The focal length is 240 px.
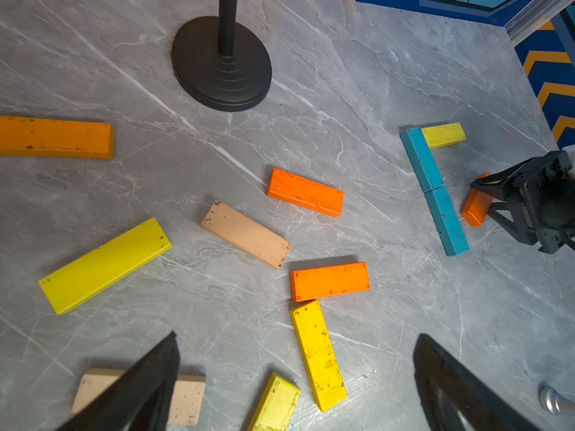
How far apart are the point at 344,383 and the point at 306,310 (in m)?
0.087

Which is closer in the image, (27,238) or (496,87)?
(27,238)

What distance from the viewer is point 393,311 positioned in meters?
0.289

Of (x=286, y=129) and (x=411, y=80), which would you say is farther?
(x=411, y=80)

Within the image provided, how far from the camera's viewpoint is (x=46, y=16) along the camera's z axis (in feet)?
0.830

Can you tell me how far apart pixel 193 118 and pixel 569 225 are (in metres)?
0.420

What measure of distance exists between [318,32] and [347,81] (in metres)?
0.083

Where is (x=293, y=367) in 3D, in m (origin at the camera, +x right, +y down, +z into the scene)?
(0.006, 0.143, 0.244)

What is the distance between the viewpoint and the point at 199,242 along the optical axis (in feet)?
0.804

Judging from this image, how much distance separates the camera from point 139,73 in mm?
267

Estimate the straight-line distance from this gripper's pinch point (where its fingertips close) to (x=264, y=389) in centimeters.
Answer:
17.4

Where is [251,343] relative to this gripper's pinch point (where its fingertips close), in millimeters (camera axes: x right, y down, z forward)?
(-39, 67, 142)

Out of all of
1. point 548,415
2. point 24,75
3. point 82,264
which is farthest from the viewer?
point 548,415

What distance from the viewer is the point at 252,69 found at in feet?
0.946

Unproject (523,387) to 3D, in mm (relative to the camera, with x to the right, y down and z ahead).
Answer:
(323, 220, 318)

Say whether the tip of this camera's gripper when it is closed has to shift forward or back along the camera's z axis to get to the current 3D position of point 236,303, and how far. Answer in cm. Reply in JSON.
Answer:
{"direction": "forward", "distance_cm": 14.6}

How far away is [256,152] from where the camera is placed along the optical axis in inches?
11.18

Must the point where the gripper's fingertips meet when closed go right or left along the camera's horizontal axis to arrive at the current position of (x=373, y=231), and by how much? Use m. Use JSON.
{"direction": "right", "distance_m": 0.106}

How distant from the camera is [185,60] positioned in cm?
26.8

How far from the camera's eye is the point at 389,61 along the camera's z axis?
1.275 ft

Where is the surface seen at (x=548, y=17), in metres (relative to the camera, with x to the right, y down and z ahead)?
(0.579, -0.412, 0.500)

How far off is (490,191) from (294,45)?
1.080ft

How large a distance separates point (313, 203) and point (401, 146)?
182 millimetres

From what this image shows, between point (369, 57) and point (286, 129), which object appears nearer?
point (286, 129)

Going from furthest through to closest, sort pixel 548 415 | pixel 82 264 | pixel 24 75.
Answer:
pixel 548 415, pixel 24 75, pixel 82 264

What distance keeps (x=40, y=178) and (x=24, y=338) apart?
0.122m

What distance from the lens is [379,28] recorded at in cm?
40.0
